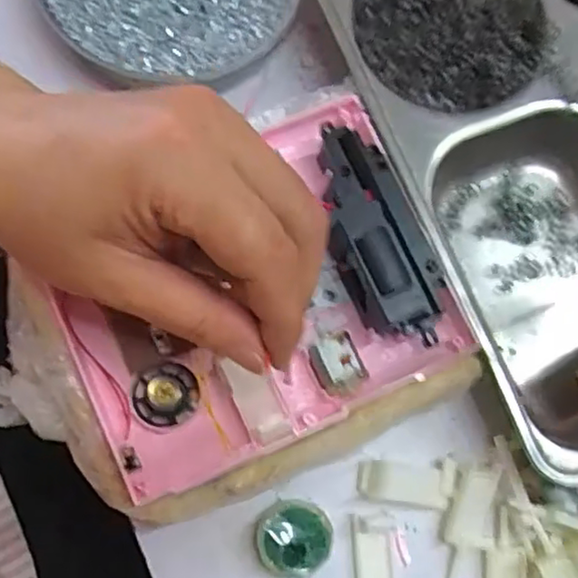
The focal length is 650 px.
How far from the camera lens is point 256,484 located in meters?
0.26

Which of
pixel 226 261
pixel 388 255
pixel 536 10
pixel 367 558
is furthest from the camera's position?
pixel 536 10

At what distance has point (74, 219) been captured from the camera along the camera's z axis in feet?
0.64

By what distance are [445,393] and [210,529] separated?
0.411 feet

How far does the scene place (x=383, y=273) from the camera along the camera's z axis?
26.5cm

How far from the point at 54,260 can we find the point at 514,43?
250 millimetres

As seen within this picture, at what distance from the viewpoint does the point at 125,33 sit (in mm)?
340

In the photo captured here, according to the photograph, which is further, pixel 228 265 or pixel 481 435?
pixel 481 435

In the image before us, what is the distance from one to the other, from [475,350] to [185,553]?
16.1 centimetres

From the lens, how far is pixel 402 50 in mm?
334

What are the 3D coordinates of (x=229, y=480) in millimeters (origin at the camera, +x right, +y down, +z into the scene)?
(-24, 78, 261)

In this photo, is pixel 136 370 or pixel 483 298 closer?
pixel 136 370

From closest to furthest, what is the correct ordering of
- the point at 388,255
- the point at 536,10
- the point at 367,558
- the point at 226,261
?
the point at 226,261
the point at 388,255
the point at 367,558
the point at 536,10

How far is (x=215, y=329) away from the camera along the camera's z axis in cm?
21.0

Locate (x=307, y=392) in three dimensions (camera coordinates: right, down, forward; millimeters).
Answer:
(8, 47, 290)

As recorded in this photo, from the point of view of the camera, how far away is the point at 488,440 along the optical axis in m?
0.31

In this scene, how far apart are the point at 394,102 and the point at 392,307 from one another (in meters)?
0.11

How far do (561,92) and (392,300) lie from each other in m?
0.15

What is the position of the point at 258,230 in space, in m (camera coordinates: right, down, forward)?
(-0.009, -0.017, 0.191)

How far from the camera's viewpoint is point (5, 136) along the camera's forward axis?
205 millimetres

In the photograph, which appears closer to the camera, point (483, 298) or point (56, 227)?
point (56, 227)

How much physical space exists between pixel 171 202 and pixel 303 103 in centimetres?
14.6

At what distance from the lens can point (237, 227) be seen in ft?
0.61
